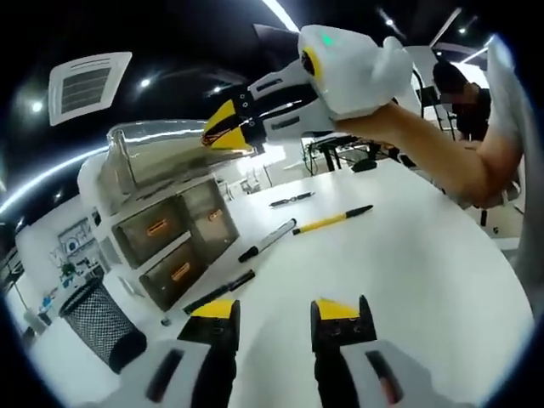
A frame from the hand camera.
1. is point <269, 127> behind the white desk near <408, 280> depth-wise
Yes
